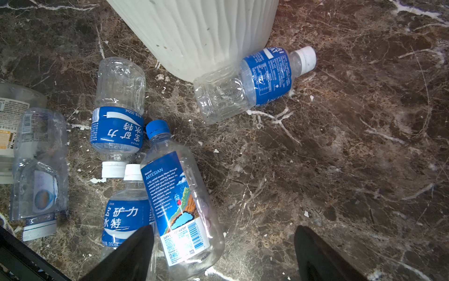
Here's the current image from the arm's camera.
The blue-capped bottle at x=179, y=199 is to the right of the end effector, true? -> no
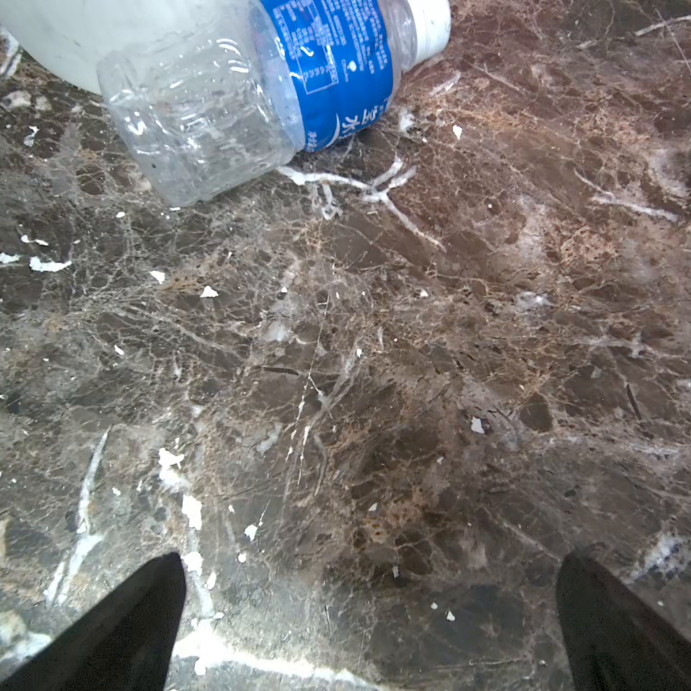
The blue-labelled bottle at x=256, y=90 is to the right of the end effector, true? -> no
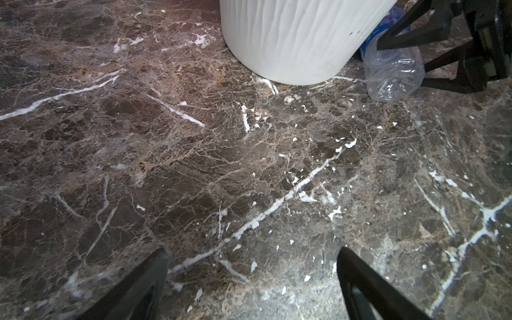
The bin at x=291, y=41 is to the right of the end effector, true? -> yes
